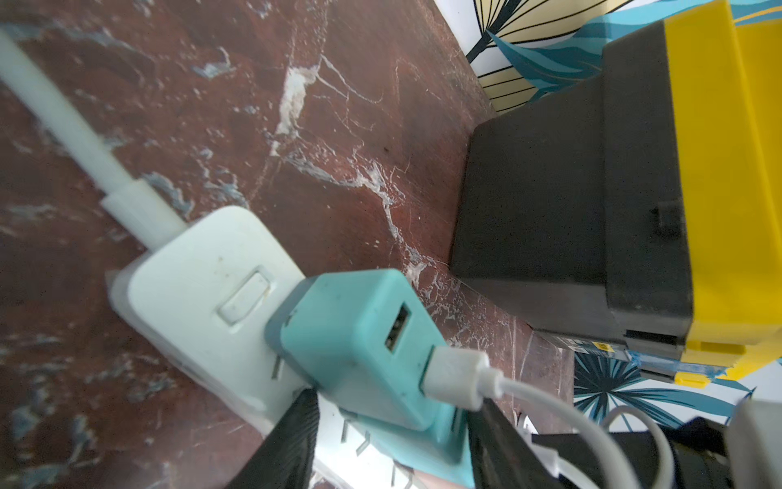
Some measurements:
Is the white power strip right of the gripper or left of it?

left

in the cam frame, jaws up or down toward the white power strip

up

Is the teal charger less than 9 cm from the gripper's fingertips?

Yes.

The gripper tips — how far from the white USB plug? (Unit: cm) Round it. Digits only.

3

